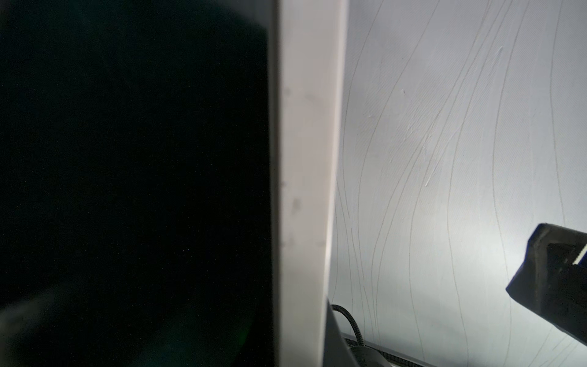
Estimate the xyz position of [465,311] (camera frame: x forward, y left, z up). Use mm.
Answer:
(495, -421, -300)

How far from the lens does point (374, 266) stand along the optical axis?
0.540m

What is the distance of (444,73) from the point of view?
1.360ft

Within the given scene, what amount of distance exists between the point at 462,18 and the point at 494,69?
0.360 feet

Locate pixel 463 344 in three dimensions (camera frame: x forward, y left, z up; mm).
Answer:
(512, -430, -388)

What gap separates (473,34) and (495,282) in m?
0.496

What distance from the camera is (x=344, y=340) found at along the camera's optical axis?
0.065 metres

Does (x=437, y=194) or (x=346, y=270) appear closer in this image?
(x=437, y=194)

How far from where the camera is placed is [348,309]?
58.4cm

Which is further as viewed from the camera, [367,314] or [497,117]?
[367,314]

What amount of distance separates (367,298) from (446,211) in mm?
295

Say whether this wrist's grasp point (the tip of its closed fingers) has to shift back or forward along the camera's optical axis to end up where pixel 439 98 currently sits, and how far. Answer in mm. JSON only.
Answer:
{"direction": "forward", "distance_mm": 330}

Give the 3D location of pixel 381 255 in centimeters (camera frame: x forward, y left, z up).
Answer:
(52.9, -23.2, -18.5)

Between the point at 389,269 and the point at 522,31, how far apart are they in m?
0.520

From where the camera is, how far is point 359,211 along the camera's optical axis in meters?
0.522

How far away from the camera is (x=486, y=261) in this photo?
45.8 centimetres

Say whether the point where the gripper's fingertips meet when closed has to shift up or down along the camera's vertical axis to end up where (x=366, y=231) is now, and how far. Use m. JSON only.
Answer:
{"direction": "down", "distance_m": 0.076}

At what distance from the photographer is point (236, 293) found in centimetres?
10.9

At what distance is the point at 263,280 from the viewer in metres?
0.118

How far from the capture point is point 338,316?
7.1 cm

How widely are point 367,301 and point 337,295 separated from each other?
8.1 cm

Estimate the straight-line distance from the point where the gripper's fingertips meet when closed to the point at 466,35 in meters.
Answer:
0.543

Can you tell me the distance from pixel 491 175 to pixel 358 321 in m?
0.473

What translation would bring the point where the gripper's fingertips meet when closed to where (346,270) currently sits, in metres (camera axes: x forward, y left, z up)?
(0.467, -0.152, -0.184)
